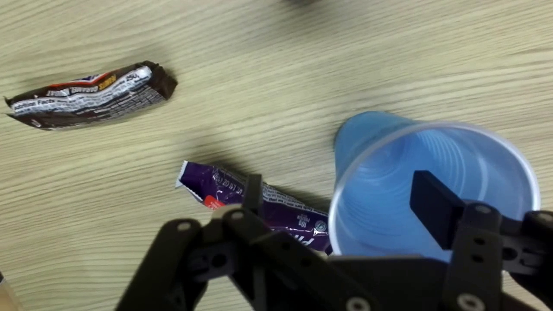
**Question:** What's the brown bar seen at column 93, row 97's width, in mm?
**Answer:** In reality, the brown bar seen at column 93, row 97 is 34 millimetres wide.

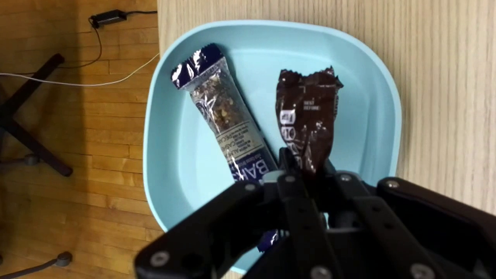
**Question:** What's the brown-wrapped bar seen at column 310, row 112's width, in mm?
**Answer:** In reality, the brown-wrapped bar seen at column 310, row 112 is 28 millimetres wide.

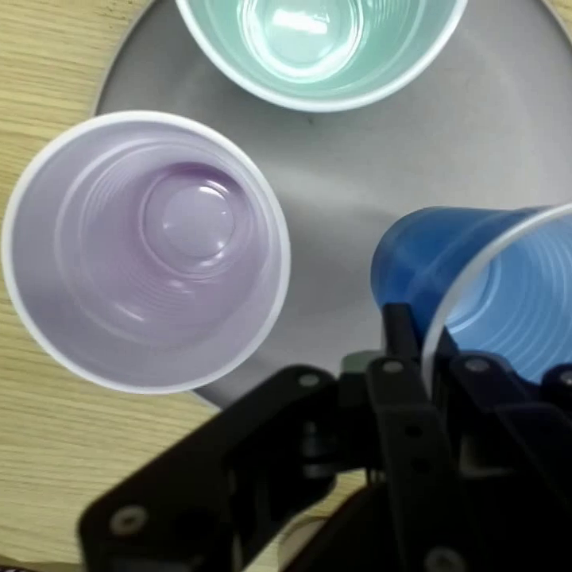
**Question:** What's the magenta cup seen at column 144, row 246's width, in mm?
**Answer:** In reality, the magenta cup seen at column 144, row 246 is 93 millimetres wide.

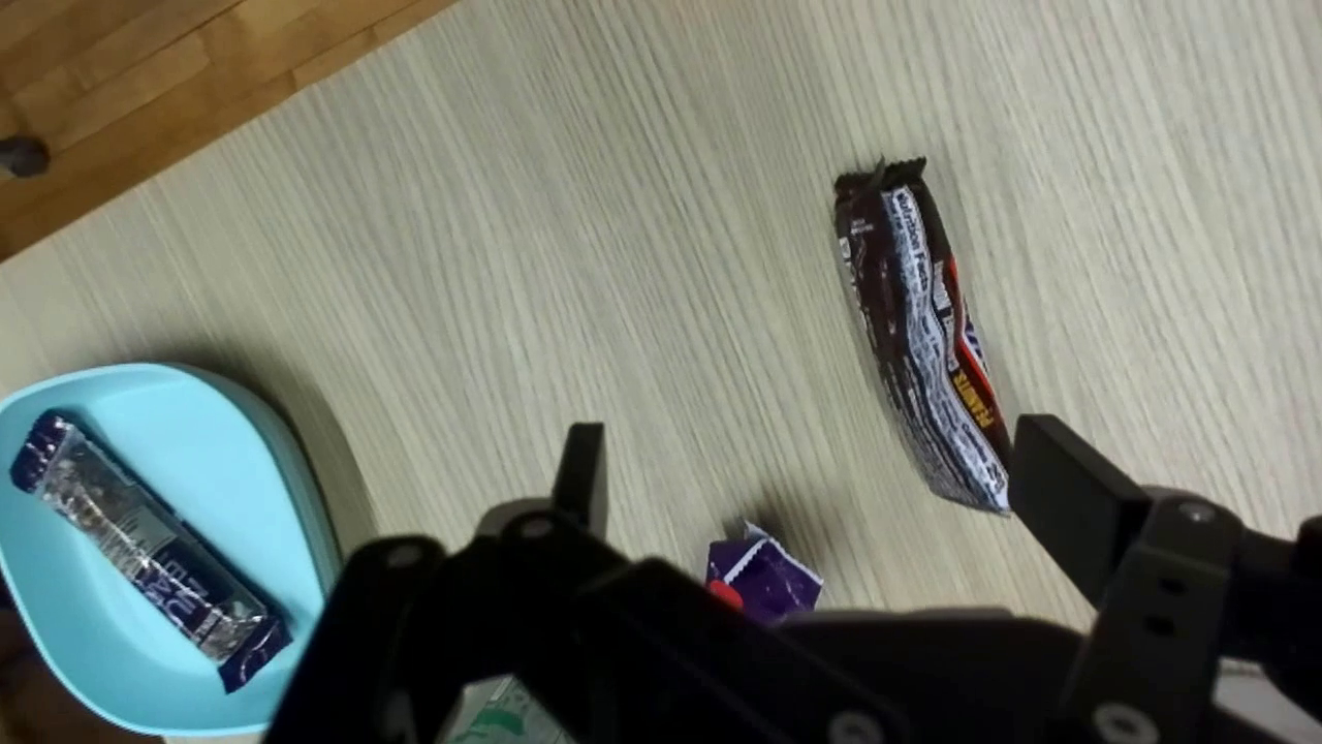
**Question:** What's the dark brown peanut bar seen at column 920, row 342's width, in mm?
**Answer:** In reality, the dark brown peanut bar seen at column 920, row 342 is 37 millimetres wide.

